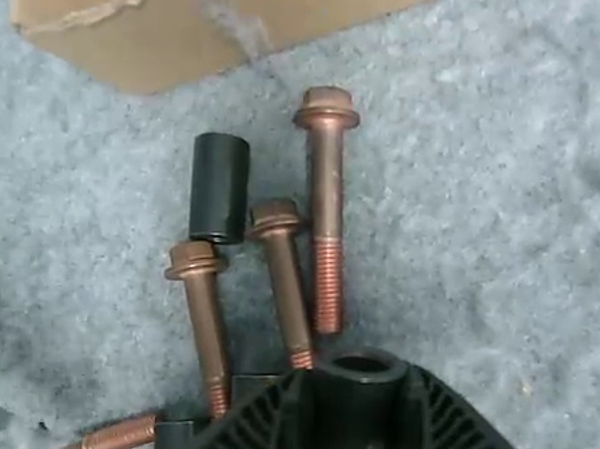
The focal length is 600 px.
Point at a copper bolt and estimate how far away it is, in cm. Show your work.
Pixel: (326, 112)
Opposite edges: (326, 87), (326, 333)
Size in the image = 333 - 87 = 246 px
Real size ≈ 7.4 cm
Depth = focal length · real size / size in the image = 600 · 7.4 / 246 = 18.0 cm
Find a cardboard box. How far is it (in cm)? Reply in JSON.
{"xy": [151, 22], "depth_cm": 18.2}
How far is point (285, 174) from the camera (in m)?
0.201
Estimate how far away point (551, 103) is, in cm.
17.0
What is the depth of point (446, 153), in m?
0.180
